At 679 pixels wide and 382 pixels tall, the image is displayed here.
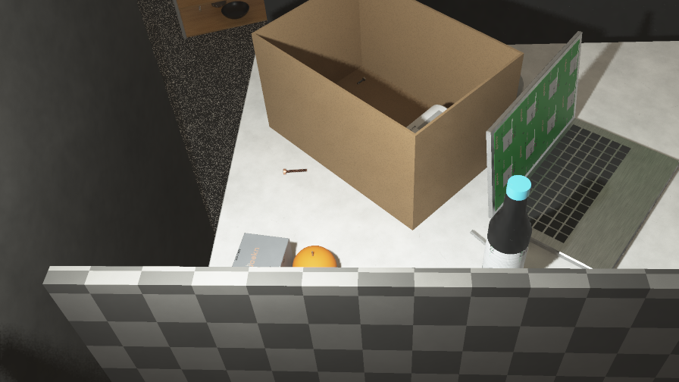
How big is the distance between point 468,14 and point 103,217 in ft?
3.219

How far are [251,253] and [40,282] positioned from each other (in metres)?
0.333

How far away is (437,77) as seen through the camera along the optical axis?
1.261 m

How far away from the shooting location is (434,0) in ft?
5.301

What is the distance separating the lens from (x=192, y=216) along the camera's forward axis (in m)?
1.810

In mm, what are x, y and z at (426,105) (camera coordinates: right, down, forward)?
(173, -170, 1328)

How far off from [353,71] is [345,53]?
2.42 inches

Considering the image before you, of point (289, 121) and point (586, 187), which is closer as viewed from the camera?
point (586, 187)

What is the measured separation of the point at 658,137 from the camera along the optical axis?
1.233 meters

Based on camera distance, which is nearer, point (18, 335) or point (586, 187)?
point (18, 335)

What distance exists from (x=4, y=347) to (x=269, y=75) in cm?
60.7

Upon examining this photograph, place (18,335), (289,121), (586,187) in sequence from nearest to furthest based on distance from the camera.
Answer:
(18,335), (586,187), (289,121)

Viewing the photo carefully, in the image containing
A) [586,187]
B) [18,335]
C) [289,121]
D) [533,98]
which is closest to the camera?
[18,335]

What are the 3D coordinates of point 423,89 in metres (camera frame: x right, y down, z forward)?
(0.165, -0.201, 1.313)

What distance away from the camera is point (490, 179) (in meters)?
1.058

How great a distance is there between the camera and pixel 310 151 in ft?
4.088

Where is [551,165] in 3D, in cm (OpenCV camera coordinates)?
(37.7, -4.5, 118.7)

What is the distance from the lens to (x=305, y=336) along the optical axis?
65.0cm

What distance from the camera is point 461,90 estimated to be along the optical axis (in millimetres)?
1232

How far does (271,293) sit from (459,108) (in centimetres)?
53.0

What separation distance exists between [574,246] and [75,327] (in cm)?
75.9

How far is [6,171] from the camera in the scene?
94.4cm

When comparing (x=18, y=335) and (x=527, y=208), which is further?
(x=527, y=208)
